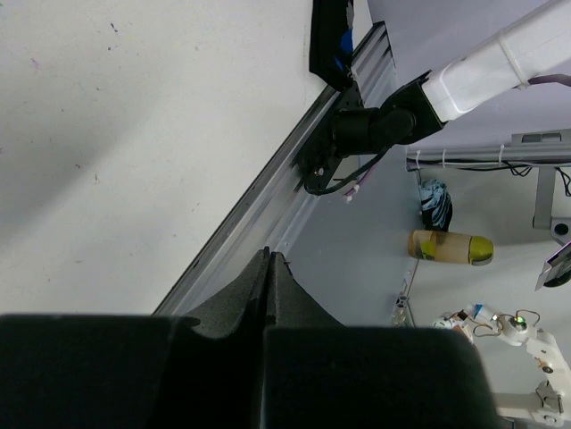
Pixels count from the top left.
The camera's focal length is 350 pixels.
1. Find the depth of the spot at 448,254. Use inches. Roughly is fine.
31 in
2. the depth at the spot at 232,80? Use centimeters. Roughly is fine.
34 cm
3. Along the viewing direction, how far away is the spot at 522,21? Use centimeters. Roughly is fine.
33 cm
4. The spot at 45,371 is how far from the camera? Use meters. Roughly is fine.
0.03 m
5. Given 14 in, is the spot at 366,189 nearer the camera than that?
No
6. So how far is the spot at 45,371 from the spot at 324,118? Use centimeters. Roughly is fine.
47 cm
